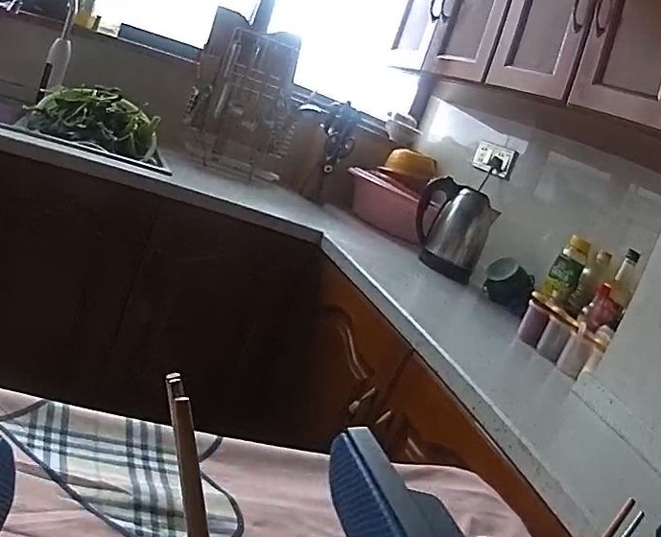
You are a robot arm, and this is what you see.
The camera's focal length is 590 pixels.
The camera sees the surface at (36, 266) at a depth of 112 centimeters.
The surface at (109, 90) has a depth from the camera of 143 centimeters.
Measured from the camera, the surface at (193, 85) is 162 centimeters away.
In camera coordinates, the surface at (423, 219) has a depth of 153 centimeters.
